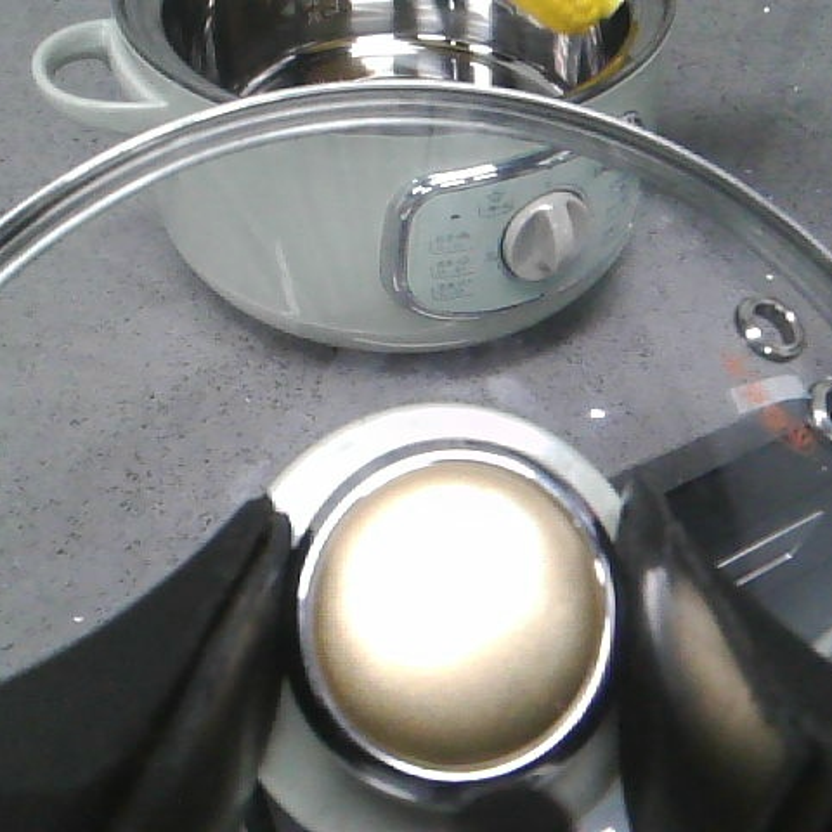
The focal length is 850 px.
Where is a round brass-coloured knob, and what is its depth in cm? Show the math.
Position in the image: (456, 611)
Opposite edges: (426, 774), (487, 463)
Span in pixels = sqrt((487 - 426)**2 + (774 - 463)**2) = 317 px
Real span ~ 3.8 cm
Depth = focal length * real span / span in pixels = 850 * 3.8 / 317 = 10.2 cm
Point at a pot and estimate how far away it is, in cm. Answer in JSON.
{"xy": [390, 278], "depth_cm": 33.9}
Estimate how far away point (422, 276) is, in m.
0.335
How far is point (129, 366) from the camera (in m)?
0.399
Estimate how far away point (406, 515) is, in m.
0.109
